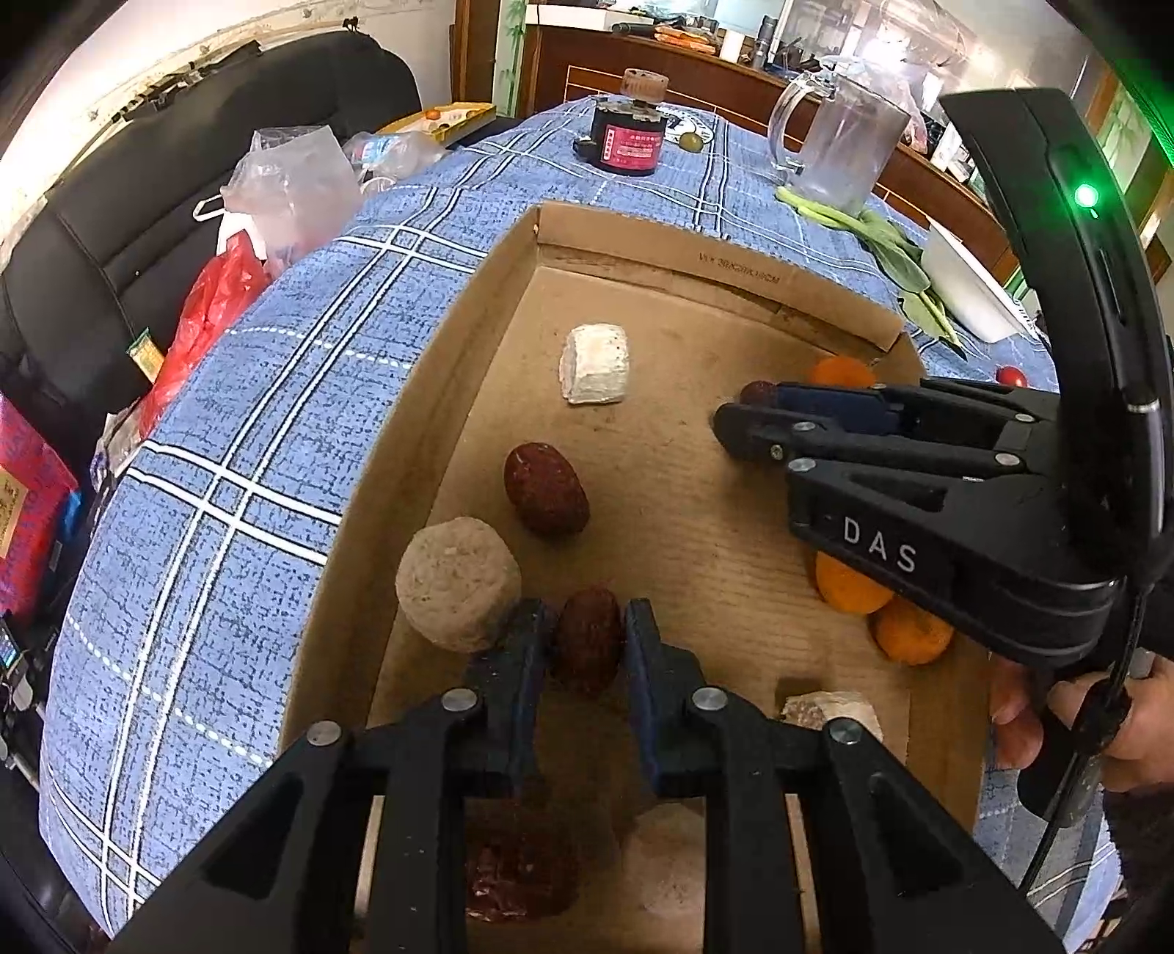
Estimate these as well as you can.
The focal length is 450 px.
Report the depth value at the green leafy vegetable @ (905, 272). 288 mm
